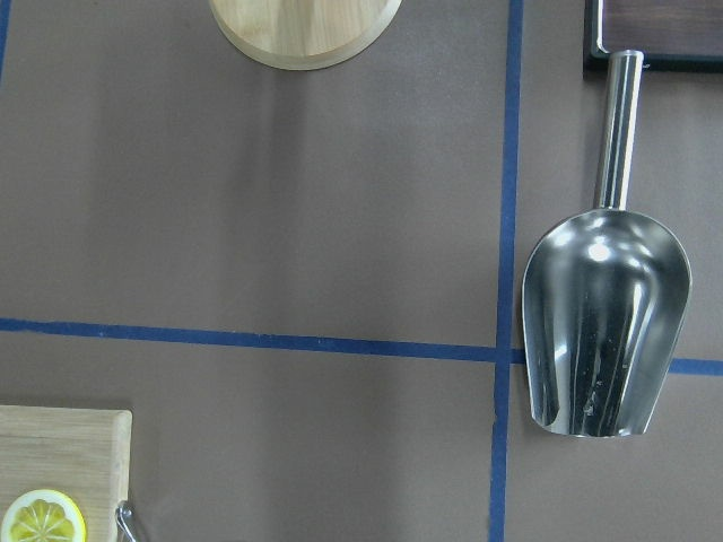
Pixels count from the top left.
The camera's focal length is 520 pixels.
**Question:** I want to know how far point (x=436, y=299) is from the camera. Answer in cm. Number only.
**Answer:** 36.4

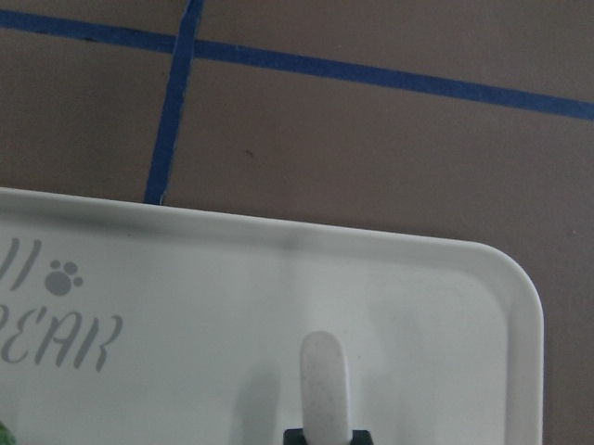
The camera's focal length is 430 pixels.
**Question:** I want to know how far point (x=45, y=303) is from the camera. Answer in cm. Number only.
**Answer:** 18.8

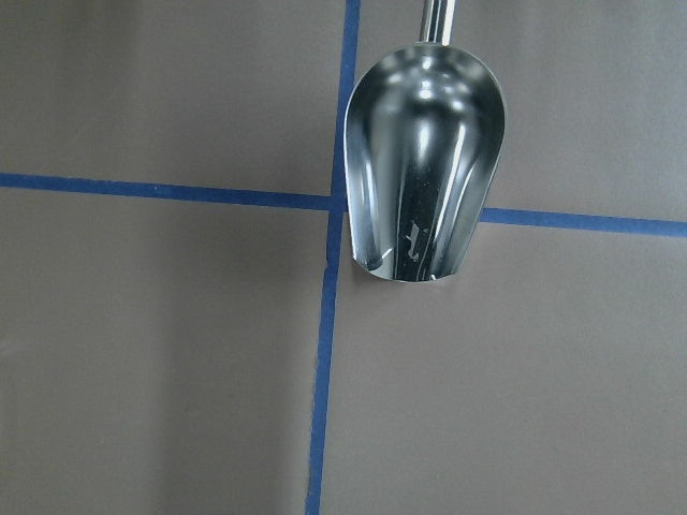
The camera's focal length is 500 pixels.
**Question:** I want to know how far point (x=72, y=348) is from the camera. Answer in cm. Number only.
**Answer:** 35.0

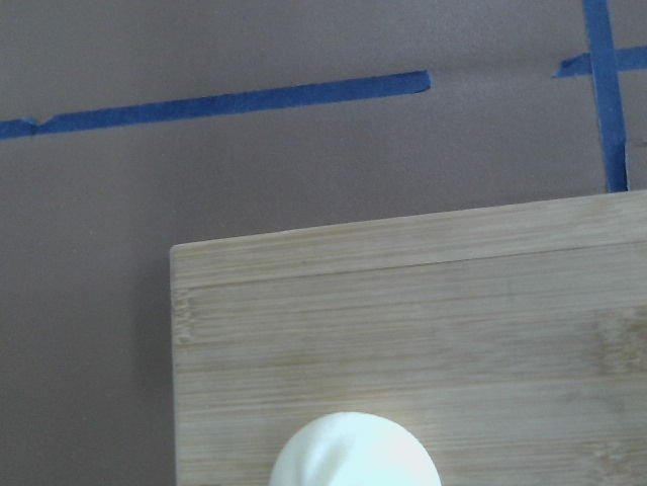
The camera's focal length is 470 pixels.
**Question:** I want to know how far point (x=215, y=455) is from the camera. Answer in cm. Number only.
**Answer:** 18.4

